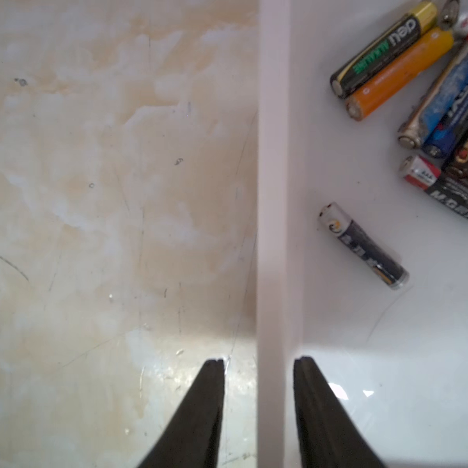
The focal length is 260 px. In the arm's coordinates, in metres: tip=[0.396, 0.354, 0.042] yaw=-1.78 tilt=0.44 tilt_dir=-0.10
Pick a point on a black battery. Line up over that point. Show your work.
Black battery: pixel (335, 218)
Spot straight below the gripper: (260, 345)
Error right in the picture ≈ 0.032 m
Error up in the picture ≈ 0.055 m
Picture right, in the arm's axes = (cos(yaw), sin(yaw)) = (cos(-1.78), sin(-1.78)) = (-0.208, -0.978)
Picture up, in the arm's axes = (-sin(yaw), cos(yaw)) = (0.978, -0.208)
Move = error right × picture right + error up × picture up = 0.032 × (-0.208, -0.978) + 0.055 × (0.978, -0.208) = (0.047, -0.043) m
Goal = tip + move = (0.396, 0.354) + (0.047, -0.043) = (0.443, 0.311) m
Length of the move = √(0.047² + (-0.043)²) = 0.064 m
Lined up to begin with (within 0.02 m)? 0.064 ≥ 0.02, so no
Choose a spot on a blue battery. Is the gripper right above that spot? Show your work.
Blue battery: pixel (460, 117)
Spot straight below the gripper: (260, 345)
Error right in the picture ≈ 0.079 m
Error up in the picture ≈ 0.092 m
Picture right, in the arm's axes = (cos(yaw), sin(yaw)) = (cos(-1.78), sin(-1.78)) = (-0.208, -0.978)
Picture up, in the arm's axes = (-sin(yaw), cos(yaw)) = (0.978, -0.208)
Move = error right × picture right + error up × picture up = 0.079 × (-0.208, -0.978) + 0.092 × (0.978, -0.208) = (0.074, -0.096) m
Goal = tip + move = (0.396, 0.354) + (0.074, -0.096) = (0.470, 0.258) m
Length of the move = √(0.074² + (-0.096)²) = 0.121 m
Lined up (within 0.02 m)? 0.121 ≥ 0.02, so no
